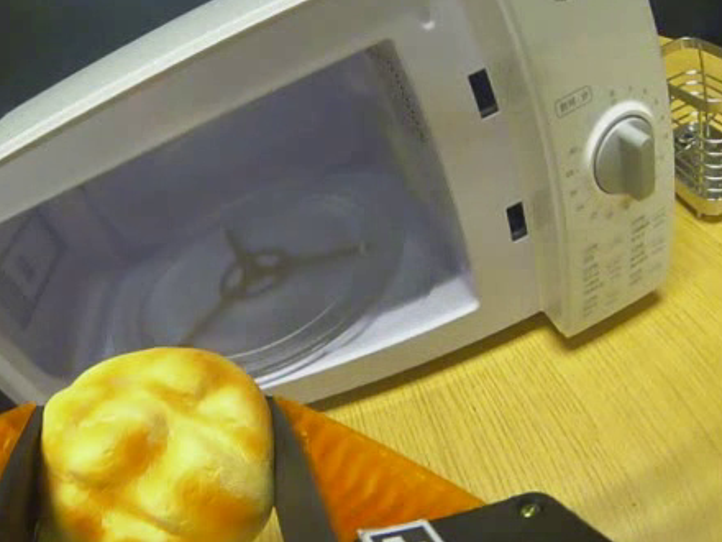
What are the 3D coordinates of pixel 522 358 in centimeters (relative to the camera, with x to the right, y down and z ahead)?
(9.8, 5.9, 30.3)

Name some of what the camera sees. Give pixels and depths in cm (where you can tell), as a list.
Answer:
- microwave [404, 128]
- bread roll [158, 465]: 10.7 cm

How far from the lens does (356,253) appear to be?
0.373 meters

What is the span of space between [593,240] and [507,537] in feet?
0.650

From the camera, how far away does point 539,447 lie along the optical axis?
0.839ft

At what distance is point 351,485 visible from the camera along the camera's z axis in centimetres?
10.6

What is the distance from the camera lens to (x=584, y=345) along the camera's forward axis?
0.968 ft

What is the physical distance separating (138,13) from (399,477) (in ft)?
1.764

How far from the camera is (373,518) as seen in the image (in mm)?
94

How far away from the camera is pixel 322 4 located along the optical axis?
163mm

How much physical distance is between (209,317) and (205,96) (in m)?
0.227

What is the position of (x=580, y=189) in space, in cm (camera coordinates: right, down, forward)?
(10.1, -3.6, 22.5)

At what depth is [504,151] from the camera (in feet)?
0.723

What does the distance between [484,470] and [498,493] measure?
0.017m

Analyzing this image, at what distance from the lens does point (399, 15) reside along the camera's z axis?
0.174 meters

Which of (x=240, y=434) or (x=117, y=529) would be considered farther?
(x=240, y=434)

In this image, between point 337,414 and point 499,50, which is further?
point 337,414

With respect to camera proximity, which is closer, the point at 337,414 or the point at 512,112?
the point at 512,112
